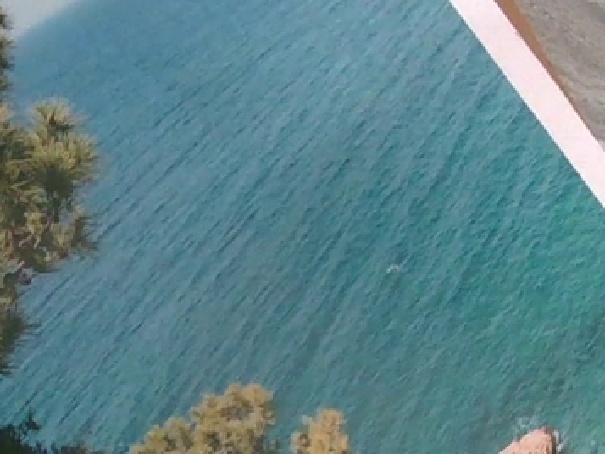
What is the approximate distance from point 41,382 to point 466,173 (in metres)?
0.139

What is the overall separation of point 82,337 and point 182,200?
1.68 inches

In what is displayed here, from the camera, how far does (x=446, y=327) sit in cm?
19.7

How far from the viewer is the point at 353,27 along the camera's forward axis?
207mm

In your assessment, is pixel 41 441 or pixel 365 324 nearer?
pixel 41 441

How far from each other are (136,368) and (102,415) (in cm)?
1.3

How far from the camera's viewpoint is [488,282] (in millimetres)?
207

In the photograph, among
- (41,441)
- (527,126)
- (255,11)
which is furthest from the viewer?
(527,126)

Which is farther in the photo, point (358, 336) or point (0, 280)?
point (358, 336)

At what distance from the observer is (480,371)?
7.81 inches

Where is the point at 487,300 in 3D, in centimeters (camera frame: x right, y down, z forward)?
(5.8, 2.3, 20.5)

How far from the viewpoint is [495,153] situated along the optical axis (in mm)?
220

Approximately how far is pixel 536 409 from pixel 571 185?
0.079 meters

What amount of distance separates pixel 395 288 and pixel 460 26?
9.4cm

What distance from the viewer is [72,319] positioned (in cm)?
15.6

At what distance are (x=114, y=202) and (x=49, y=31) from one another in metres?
0.045

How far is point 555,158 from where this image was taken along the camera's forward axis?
0.230 metres

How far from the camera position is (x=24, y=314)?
152mm

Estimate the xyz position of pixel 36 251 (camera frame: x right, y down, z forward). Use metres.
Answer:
(-0.062, 0.006, 0.156)

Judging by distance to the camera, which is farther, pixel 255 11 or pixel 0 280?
pixel 255 11

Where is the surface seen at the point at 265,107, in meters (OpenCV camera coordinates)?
(-0.010, -0.033, 0.189)

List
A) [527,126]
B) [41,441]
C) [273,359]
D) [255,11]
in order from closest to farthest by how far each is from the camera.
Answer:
[41,441] < [273,359] < [255,11] < [527,126]

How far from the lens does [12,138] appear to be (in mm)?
160
